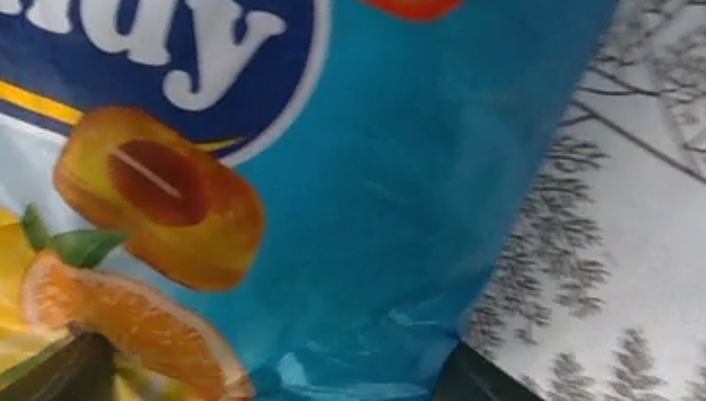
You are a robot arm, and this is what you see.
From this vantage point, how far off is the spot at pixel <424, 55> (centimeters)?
9.7 centimeters

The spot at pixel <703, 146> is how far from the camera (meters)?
0.132 meters

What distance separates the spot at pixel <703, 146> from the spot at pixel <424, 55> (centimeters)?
5.7 centimeters

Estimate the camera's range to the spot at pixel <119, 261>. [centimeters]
10.9 centimeters

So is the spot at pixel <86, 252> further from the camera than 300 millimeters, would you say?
no

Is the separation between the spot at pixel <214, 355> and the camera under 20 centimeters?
yes

